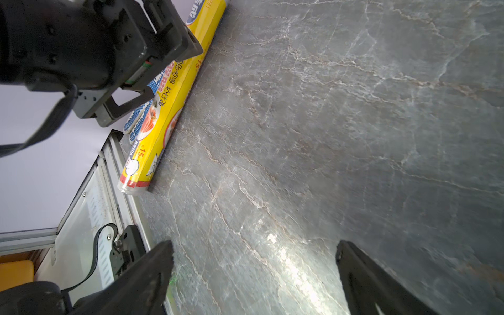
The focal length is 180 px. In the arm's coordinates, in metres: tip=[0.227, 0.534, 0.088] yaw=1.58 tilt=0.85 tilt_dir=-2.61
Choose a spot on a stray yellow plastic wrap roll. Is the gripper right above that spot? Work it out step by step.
Stray yellow plastic wrap roll: pixel (179, 75)
Spot straight below the gripper: (293, 235)
Offset right in the picture ≈ -0.134 m
Offset up in the picture ≈ 0.177 m
Picture right, in the arm's axes = (cos(yaw), sin(yaw)) = (cos(1.58), sin(1.58)) = (-0.009, 1.000)
Picture up, in the arm's axes = (-sin(yaw), cos(yaw)) = (-1.000, -0.009)
Move = offset right * picture right + offset up * picture up = -0.134 * (-0.009, 1.000) + 0.177 * (-1.000, -0.009) = (-0.176, -0.136) m
New position = tip + move = (0.227, 0.534) + (-0.176, -0.136) = (0.051, 0.398) m
Length of the move = sqrt((-0.176)^2 + (-0.136)^2) = 0.222 m
Lined up (within 0.02 m)? 0.222 >= 0.02, so no
